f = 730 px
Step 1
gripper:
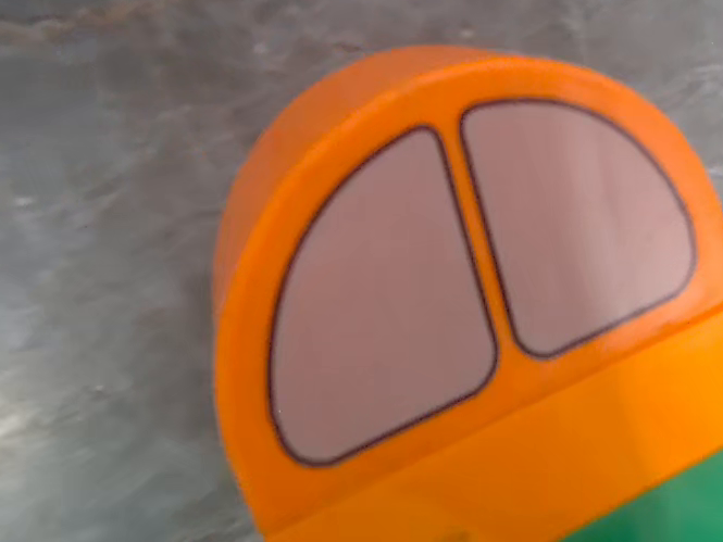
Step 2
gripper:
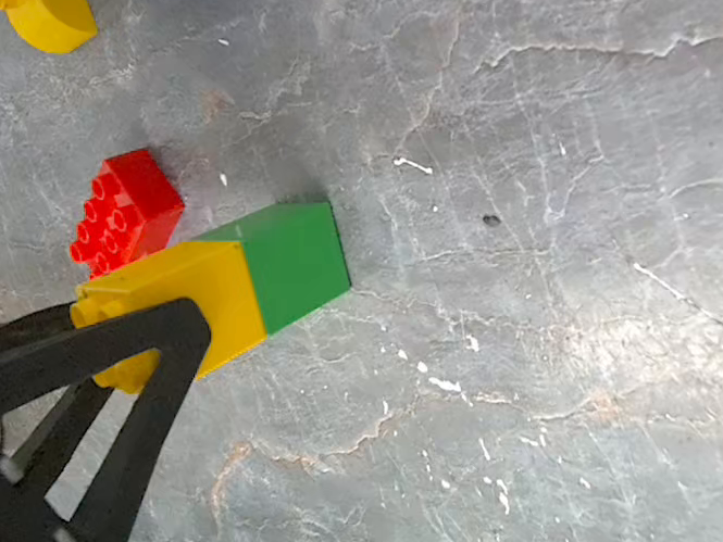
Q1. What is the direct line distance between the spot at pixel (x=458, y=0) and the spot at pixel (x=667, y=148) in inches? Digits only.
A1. 2.8

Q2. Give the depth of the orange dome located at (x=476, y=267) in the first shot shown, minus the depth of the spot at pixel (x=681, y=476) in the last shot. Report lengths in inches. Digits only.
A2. -4.8

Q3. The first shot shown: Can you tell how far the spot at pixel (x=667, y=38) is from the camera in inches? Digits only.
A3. 4.3

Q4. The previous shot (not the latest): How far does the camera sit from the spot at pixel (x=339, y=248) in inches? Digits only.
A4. 2.9

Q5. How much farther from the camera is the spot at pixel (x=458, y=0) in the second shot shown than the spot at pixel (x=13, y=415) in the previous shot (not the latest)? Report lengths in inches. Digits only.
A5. 3.5

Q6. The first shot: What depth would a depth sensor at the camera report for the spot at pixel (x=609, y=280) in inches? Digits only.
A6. 3.2

